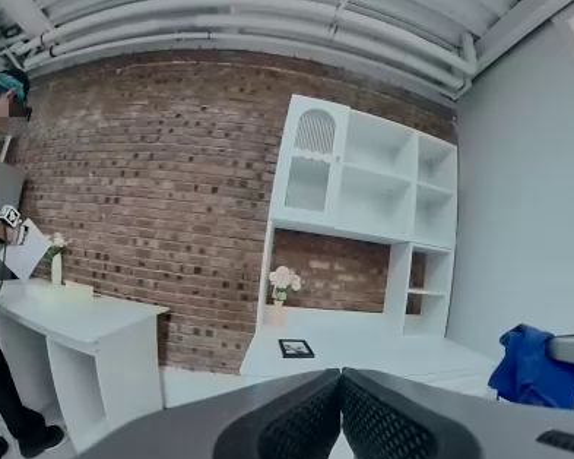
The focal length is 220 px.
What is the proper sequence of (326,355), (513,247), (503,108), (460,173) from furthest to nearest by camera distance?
1. (460,173)
2. (503,108)
3. (513,247)
4. (326,355)

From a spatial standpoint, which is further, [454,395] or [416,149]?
[416,149]

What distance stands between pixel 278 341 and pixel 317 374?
84.1cm

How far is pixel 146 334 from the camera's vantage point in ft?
3.298

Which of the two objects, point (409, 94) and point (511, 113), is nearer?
point (511, 113)

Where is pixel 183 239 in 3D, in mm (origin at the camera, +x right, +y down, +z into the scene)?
(-609, 46, 1293)

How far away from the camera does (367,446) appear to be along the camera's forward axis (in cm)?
6.4

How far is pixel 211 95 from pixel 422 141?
4.517ft

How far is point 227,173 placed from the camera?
4.415 feet

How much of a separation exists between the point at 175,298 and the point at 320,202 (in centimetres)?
99.2

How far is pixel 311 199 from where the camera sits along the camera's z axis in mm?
1019

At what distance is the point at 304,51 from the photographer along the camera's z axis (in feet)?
4.690

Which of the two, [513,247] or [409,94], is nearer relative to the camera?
[513,247]

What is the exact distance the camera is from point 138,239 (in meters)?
1.292

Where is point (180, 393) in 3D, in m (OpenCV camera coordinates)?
(-0.713, 0.977, 1.140)

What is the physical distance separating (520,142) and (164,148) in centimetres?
220.2

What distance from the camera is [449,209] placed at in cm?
104.6

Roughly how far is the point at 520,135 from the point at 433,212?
0.776 meters

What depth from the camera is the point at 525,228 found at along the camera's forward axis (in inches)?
30.87

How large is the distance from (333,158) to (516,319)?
51.79 inches

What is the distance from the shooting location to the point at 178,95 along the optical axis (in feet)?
4.655

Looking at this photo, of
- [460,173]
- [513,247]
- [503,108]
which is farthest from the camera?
[460,173]

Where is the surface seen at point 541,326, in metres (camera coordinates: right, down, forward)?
(1.227, 0.455, 0.573)
